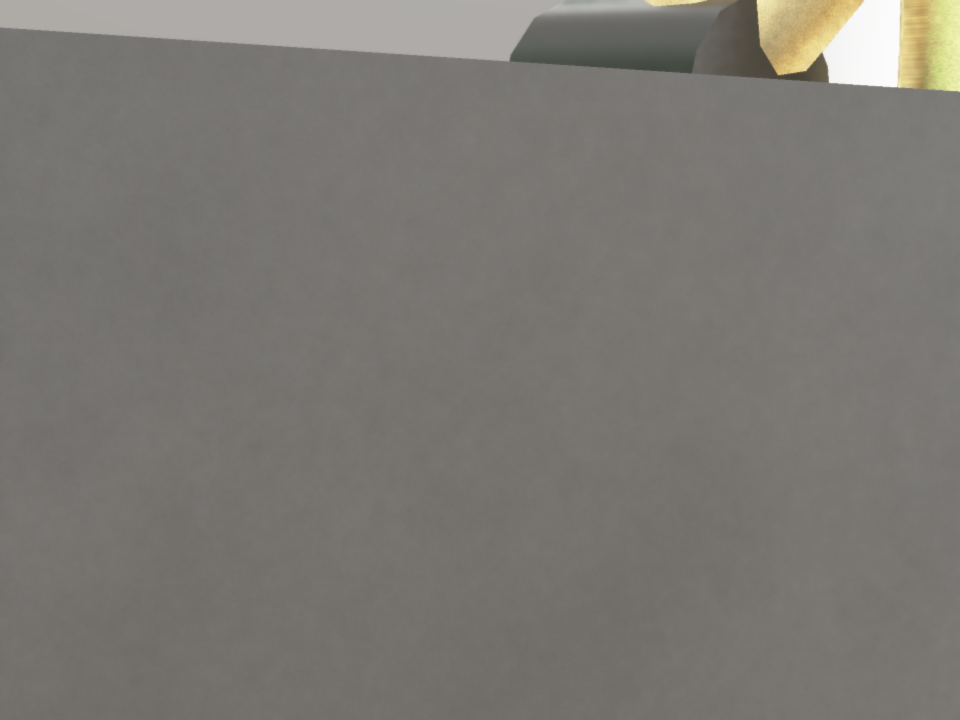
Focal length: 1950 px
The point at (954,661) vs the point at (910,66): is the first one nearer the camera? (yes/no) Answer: yes
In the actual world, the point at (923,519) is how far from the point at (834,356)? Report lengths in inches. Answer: 2.3 inches
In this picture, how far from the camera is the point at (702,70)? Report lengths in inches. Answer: 33.3 inches
